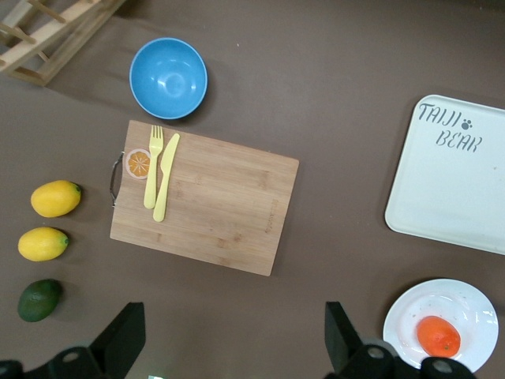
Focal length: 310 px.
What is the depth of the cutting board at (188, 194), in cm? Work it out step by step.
True size ≈ 32.8 cm
Edges: (121, 178), (284, 219)
Apparent size = √((284 - 121)² + (219 - 178)²) = 168 px
Distance = focal length · true size / apparent size = 310 · 32.8 / 168 = 60.5 cm
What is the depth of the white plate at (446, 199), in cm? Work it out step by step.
True size ≈ 26.7 cm
Edges: (443, 240), (472, 104)
Apparent size = √((472 - 443)² + (240 - 104)²) = 139 px
Distance = focal length · true size / apparent size = 310 · 26.7 / 139 = 59.5 cm
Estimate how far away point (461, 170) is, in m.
0.585
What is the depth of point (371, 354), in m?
0.103
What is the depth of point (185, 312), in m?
0.642
